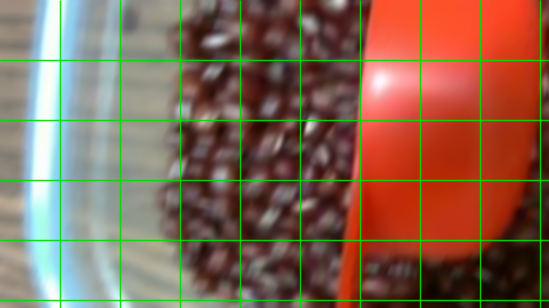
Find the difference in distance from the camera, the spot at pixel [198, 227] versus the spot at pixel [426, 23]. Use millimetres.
39

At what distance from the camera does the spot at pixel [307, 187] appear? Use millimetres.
127

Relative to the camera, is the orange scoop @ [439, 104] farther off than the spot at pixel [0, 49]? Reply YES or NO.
NO

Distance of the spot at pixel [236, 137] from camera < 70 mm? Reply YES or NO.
NO

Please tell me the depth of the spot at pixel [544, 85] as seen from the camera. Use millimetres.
124

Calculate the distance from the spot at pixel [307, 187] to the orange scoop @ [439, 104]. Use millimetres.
46

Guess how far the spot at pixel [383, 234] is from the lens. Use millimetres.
96

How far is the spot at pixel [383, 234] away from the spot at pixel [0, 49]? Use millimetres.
159

